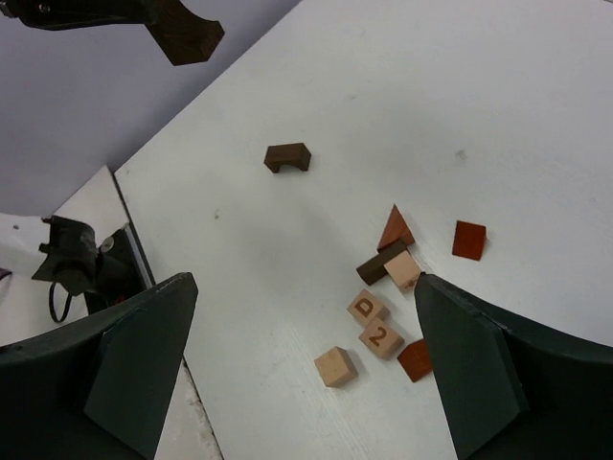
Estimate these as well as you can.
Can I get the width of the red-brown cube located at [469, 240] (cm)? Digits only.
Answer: 3.1
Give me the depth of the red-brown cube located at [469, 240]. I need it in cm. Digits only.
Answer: 39.2
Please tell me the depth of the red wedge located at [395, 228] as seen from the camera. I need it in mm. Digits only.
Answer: 418
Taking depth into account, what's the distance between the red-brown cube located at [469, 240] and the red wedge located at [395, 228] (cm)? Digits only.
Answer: 7.8
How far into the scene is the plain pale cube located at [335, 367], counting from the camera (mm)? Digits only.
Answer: 383
